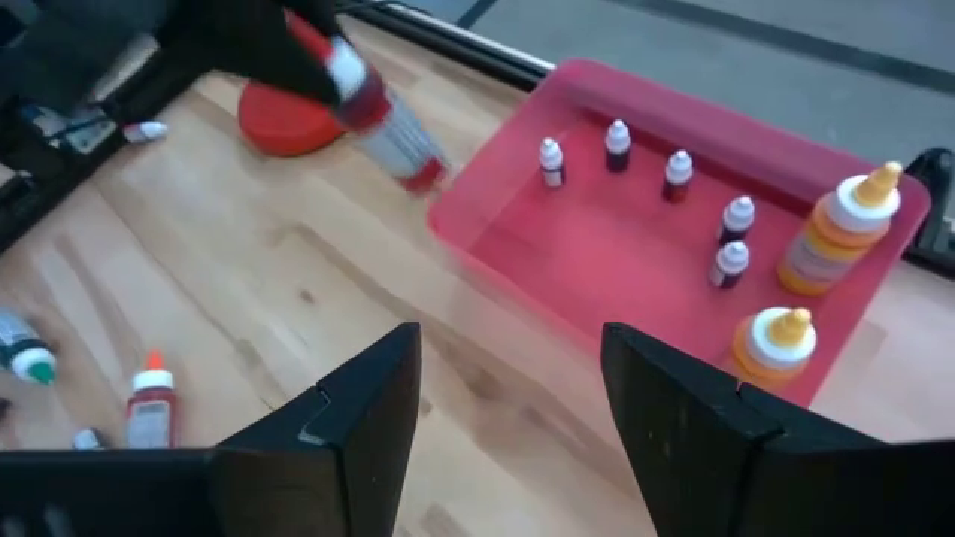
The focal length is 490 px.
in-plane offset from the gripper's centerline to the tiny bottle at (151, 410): 0.26 m left, 0.18 m down
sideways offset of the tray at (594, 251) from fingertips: 0.08 m right
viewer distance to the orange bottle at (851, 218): 0.25 m
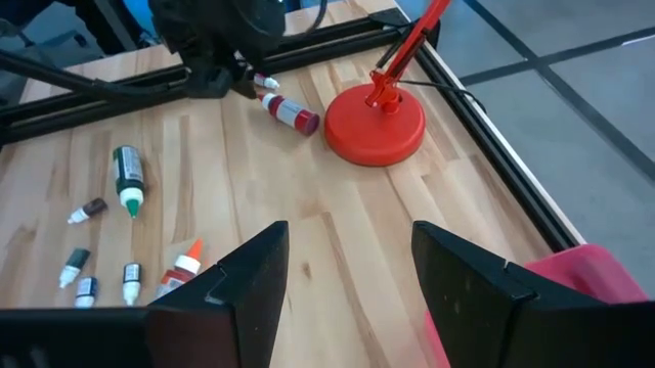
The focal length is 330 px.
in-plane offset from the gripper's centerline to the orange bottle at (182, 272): 0.17 m left, 0.17 m down
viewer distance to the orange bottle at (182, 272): 0.38 m
